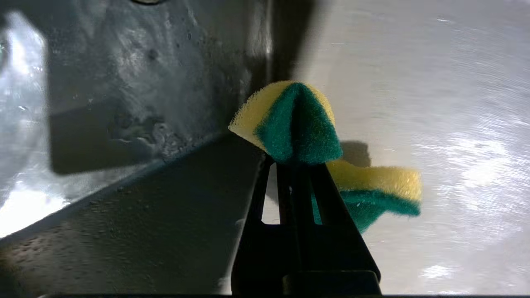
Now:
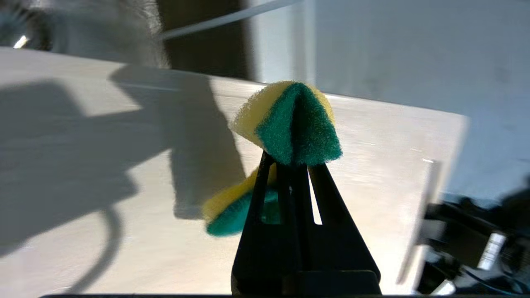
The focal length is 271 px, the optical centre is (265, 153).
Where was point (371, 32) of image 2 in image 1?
out of view
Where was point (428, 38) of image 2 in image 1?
out of view
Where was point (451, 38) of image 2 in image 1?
out of view
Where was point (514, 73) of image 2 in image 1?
out of view
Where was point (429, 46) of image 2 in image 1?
out of view
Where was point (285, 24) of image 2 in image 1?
out of view
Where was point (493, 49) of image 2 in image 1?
out of view
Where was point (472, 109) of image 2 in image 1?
out of view
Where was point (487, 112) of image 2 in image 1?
out of view
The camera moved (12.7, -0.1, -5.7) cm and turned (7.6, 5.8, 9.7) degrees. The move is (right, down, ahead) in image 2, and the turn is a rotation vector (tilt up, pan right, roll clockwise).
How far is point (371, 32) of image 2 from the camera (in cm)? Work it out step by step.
In image 1: out of view, so can't triangulate
Estimated depth: about 53.6 cm
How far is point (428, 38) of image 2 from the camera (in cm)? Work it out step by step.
In image 1: out of view, so can't triangulate
Estimated depth: about 50.3 cm
